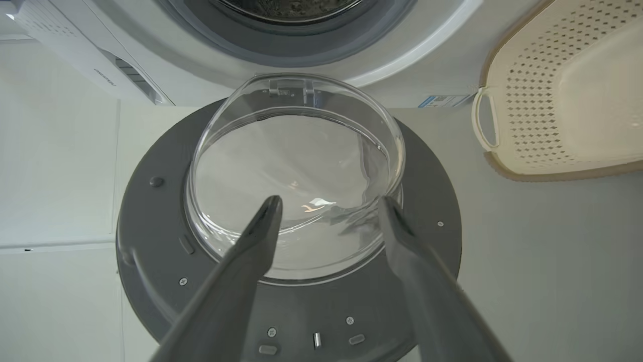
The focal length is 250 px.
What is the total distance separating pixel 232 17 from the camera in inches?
13.46

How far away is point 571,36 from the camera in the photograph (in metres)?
0.281

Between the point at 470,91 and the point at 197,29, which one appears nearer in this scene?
the point at 197,29

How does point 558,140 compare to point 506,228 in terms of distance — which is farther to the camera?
point 506,228

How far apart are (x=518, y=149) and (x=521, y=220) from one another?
0.183 m

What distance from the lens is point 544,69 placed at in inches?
12.87

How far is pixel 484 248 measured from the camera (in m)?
0.547

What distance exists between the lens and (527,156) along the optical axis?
1.201 ft

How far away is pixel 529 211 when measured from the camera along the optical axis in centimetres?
46.3

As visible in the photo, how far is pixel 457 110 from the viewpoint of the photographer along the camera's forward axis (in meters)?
0.491

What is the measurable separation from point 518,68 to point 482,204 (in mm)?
320

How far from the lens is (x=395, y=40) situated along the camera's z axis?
1.108ft

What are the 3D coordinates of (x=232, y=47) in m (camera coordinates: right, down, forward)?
(-0.127, -0.225, 0.354)

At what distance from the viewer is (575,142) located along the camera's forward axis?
0.359 metres

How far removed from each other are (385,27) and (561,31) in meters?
0.214

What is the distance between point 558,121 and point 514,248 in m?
0.249

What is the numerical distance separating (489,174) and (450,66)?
0.299 meters

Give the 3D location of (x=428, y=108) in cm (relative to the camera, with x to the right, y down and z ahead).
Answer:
(21.7, -18.5, 48.5)

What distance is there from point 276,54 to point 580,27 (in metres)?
0.402

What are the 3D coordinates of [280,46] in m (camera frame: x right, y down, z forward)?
(-0.064, -0.249, 0.392)
